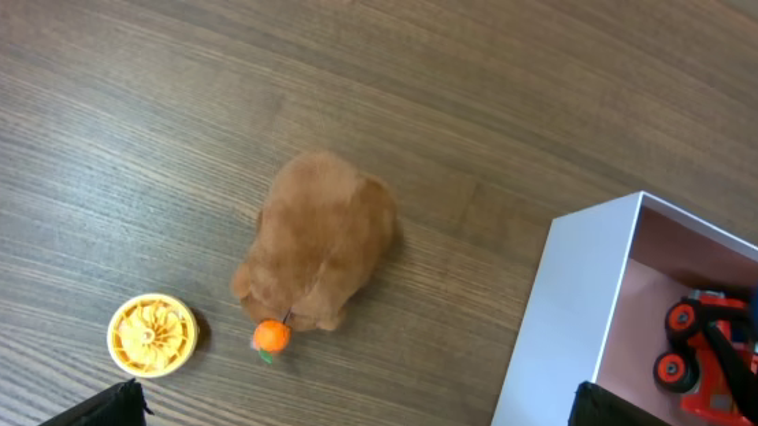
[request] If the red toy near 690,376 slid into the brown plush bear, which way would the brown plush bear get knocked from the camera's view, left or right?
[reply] left
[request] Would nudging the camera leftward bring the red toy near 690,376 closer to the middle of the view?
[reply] no
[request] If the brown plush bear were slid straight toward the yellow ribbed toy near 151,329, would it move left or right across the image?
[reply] left
